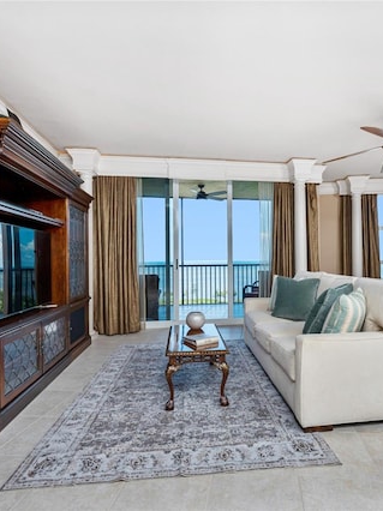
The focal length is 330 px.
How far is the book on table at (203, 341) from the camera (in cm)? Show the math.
Endpoints: (182, 342), (218, 339)
Actual span ≈ 26.3 cm
Span in the image = √((218 − 182)² + (342 − 339)²) = 36 px
Depth = focal length × actual span ÷ span in the image = 330 × 26.3 ÷ 36 = 241.1 cm
